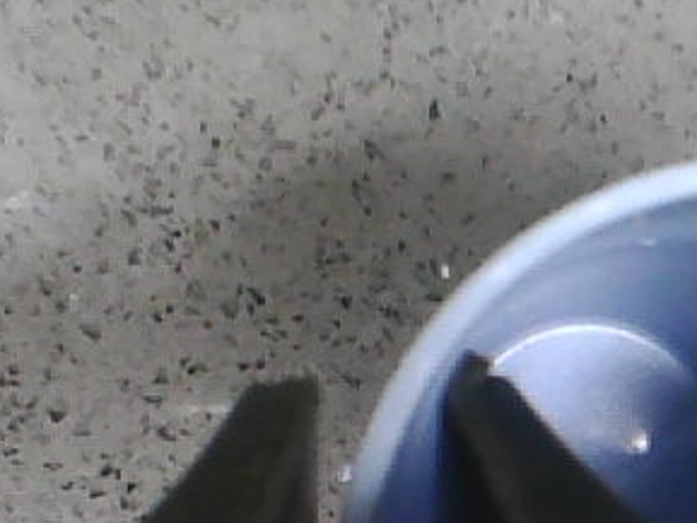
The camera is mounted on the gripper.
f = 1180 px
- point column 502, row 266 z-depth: 11.5 centimeters
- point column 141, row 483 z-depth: 19.9 centimeters
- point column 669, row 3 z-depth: 21.0 centimeters
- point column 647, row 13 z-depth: 20.9 centimeters
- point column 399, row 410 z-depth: 11.0 centimeters
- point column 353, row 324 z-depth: 20.2 centimeters
